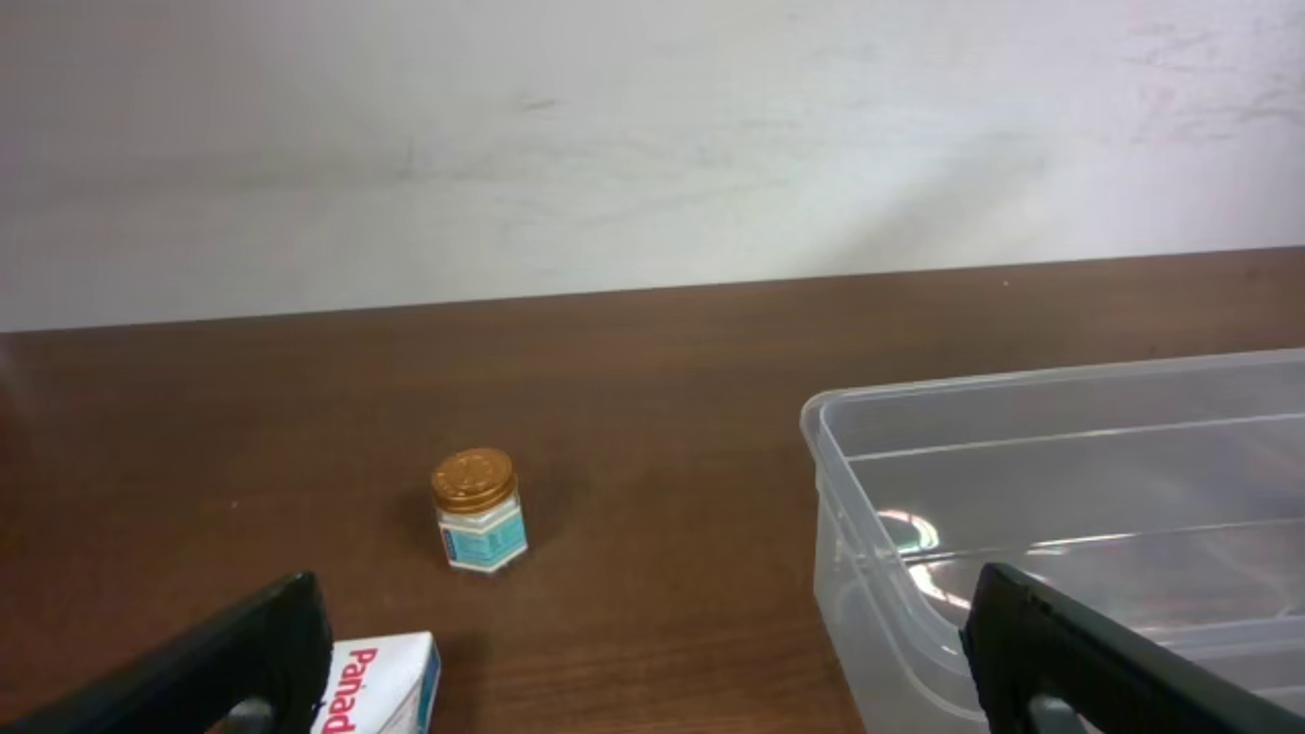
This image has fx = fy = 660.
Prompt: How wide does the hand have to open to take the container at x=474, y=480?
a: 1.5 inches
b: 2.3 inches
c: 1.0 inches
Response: a

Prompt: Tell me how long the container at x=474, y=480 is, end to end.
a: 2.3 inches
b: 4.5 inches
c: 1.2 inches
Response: a

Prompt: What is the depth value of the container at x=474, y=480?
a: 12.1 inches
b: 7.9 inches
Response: a

